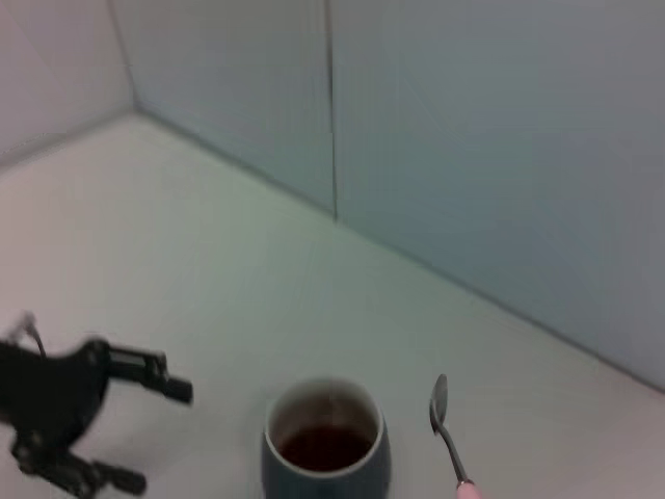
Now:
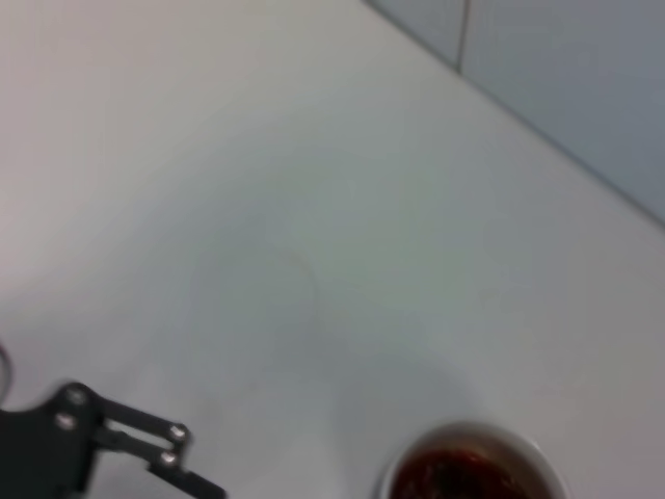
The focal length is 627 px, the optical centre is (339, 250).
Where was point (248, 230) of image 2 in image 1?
[191, 325]
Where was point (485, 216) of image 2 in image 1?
[353, 300]
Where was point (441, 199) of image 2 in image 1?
[323, 293]
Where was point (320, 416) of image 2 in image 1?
[251, 431]
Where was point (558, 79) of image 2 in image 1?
[385, 211]
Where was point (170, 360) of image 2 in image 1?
[140, 411]
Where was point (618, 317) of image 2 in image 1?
[442, 348]
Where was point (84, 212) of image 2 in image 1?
[68, 327]
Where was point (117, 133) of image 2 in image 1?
[90, 276]
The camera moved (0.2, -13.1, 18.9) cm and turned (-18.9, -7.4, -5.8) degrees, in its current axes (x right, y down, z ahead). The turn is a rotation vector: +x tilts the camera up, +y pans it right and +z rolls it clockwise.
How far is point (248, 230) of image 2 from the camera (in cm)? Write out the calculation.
Match in image 1: (191, 325)
Lens distortion: small
With the camera's turn undone = (191, 325) rotated by (18.9, 7.4, 5.8) degrees = (277, 105)
Shift in y = 105 - 230 = -125 px
Pixels from centre = 105 - 250 = -145 px
Depth = (focal length * move down - pixels from centre * move ahead) / shift = (627 * (-13.1) - (-145) * 18.9) / (-125) = (-8213.7 - (-2740.5)) / (-125) = -5473.2 / (-125) = 43.8 cm
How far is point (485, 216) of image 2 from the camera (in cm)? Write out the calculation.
Match in image 1: (353, 300)
Lens distortion: small
With the camera's turn undone = (353, 300) rotated by (18.9, 7.4, 5.8) degrees = (442, 95)
Shift in y = 95 - 216 = -121 px
Pixels from centre = 95 - 250 = -155 px
Depth = (focal length * move down - pixels from centre * move ahead) / shift = (627 * (-13.1) - (-155) * 18.9) / (-121) = (-8213.7 - (-2929.5)) / (-121) = -5284.2 / (-121) = 43.7 cm
